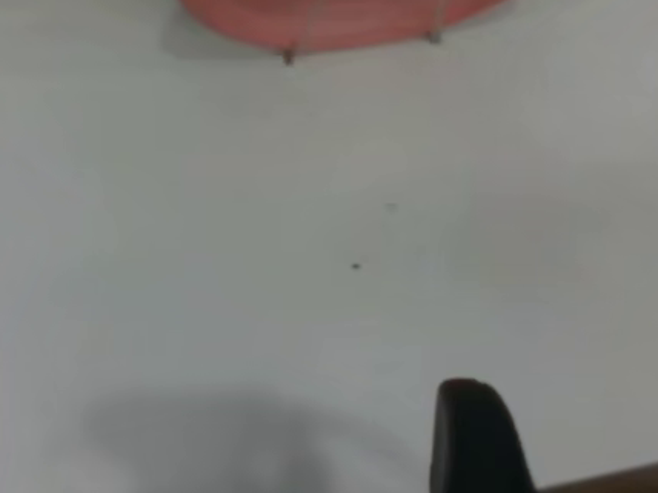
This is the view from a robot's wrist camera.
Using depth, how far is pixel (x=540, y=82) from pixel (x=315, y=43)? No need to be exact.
5 inches

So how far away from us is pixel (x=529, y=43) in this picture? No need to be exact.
22 inches

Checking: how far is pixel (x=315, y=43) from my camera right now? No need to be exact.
21 inches

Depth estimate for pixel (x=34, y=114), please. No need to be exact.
20 inches

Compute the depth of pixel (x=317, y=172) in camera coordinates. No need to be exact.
21 inches

